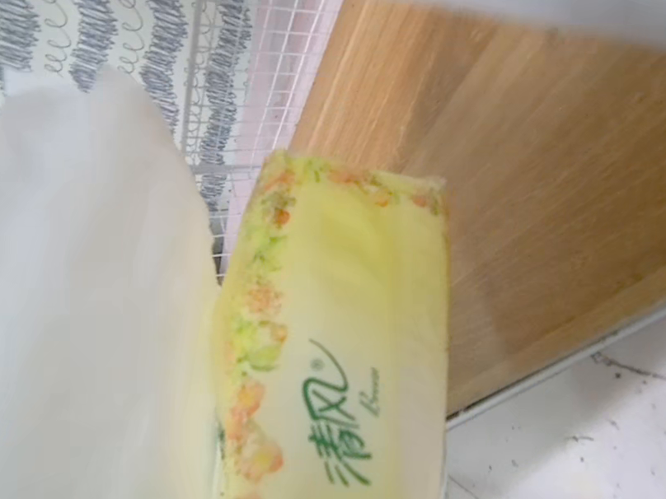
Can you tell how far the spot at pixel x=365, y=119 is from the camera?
about 26.7 cm

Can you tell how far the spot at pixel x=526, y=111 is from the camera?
about 17.0 cm

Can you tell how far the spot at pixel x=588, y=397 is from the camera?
about 17.7 cm

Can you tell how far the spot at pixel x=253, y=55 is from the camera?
about 47.1 cm

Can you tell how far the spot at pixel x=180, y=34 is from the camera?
about 48.2 cm

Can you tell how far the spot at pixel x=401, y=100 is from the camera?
about 23.2 cm

